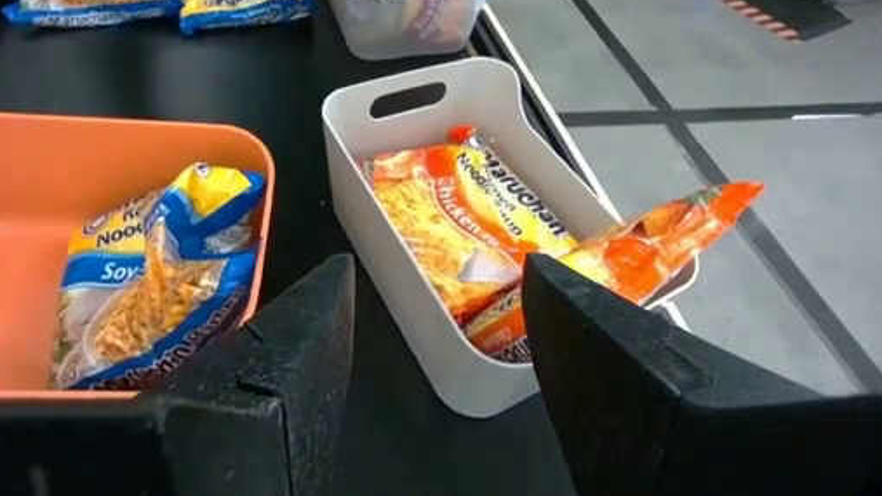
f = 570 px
- Is the orange ramen packet at (468, 216) still farther away than 9.2 centimeters along the line the tool tip is pointing?
- yes
- Quick one: lateral offset from the jaws to the white bin at (481, 385)? Roughly is fine. Reply in plain English.
- 3 centimeters right.
- how far sideways is the orange ramen packet at (468, 216) from the tool tip
Roughly is fine. Reply in plain English.
- Looks like 3 centimeters right.
- For pointing straight at the white bin at (481, 385), is the needed shift up or down in the camera frame? Reply in plain English.
- Down.
- In the direction the gripper is pointing, how far off is the white bin at (481, 385)? Roughly is fine. Reply in plain English.
- Approximately 11 centimeters.
